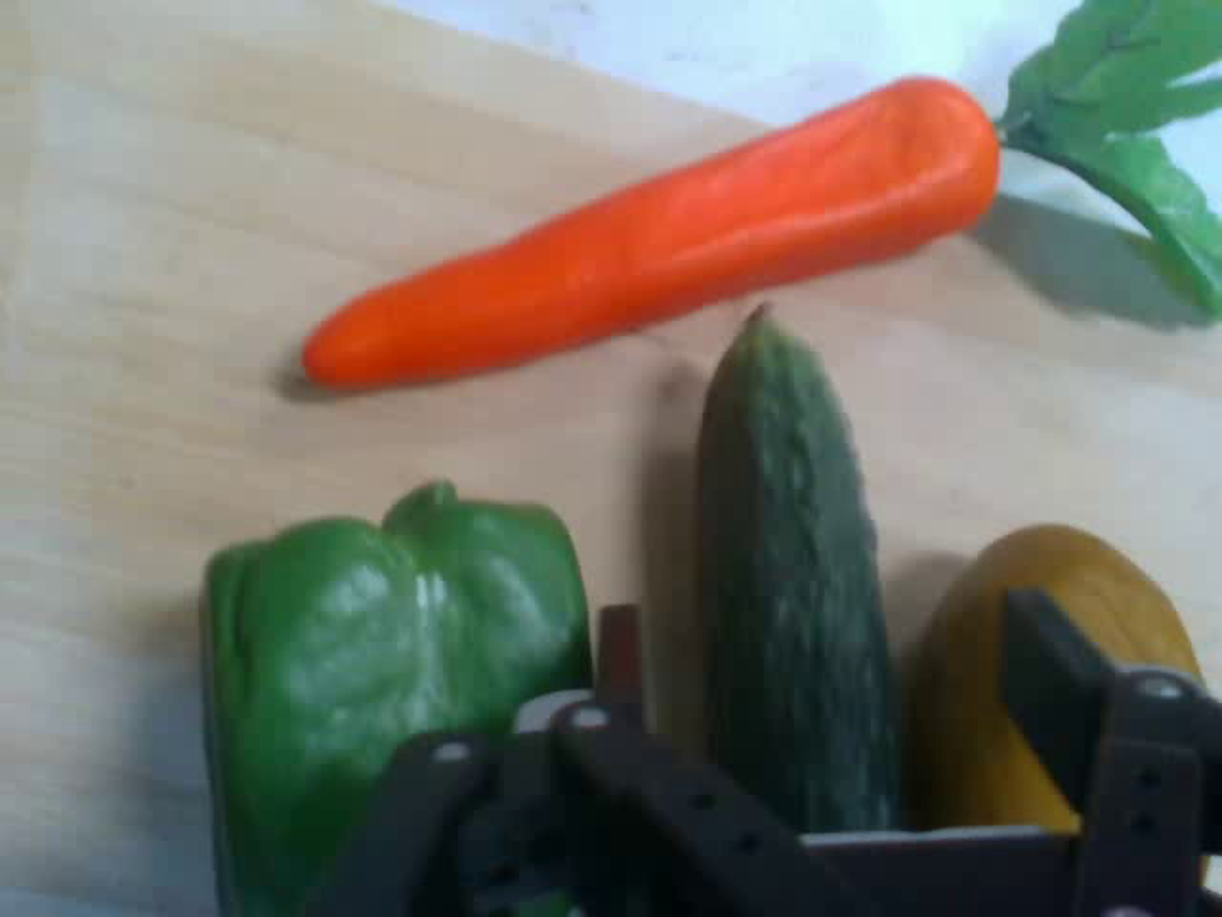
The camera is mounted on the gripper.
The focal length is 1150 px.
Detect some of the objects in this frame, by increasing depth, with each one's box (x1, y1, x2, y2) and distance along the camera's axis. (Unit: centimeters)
- green bell pepper: [202, 483, 590, 917], 17.9 cm
- green cucumber: [697, 311, 901, 833], 20.5 cm
- yellow potato: [905, 525, 1199, 831], 22.6 cm
- orange carrot: [304, 78, 999, 388], 27.4 cm

